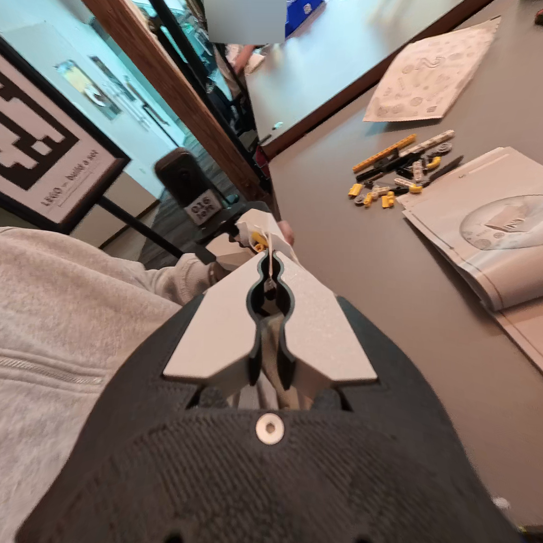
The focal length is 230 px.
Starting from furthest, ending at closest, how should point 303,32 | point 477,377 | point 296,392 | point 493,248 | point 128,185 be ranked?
point 128,185 > point 303,32 > point 296,392 > point 493,248 > point 477,377

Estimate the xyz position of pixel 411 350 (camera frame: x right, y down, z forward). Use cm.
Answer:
(13.8, 7.8, 22.5)

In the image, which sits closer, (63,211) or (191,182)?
(191,182)

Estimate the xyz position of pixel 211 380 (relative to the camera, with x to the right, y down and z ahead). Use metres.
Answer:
(-0.017, 0.031, 0.064)

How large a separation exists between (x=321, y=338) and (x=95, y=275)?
0.297 metres

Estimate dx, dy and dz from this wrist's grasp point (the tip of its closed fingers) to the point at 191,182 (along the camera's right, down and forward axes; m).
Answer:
(-0.089, -0.083, 0.098)

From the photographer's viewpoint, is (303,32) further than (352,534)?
Yes

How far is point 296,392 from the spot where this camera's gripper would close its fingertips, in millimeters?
200

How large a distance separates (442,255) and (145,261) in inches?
118.84

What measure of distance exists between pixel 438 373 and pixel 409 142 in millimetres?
357

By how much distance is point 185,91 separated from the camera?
1435 millimetres

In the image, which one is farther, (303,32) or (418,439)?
(303,32)

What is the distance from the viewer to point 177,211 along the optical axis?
10.370 ft

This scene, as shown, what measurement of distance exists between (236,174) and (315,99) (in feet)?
4.448

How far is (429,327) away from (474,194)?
0.561 ft

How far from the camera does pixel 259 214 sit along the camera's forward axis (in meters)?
0.222

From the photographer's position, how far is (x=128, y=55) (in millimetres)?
1296

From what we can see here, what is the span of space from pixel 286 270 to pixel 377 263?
0.226 m

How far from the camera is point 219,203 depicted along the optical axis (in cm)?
28.3

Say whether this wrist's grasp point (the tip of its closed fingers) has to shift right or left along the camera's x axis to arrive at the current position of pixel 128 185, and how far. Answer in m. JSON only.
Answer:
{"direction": "left", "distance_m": 2.256}

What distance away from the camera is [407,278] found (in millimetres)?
264

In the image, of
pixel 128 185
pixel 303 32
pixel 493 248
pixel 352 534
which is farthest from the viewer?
pixel 128 185

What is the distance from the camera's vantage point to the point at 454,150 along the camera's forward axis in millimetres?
321

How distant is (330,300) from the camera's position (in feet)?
0.302

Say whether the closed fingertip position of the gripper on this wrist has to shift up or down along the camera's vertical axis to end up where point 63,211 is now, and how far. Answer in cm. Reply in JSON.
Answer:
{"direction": "up", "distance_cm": 10.7}

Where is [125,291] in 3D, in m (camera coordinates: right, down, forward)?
(-0.175, 0.024, 0.274)

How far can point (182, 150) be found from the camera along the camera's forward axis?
0.232 metres
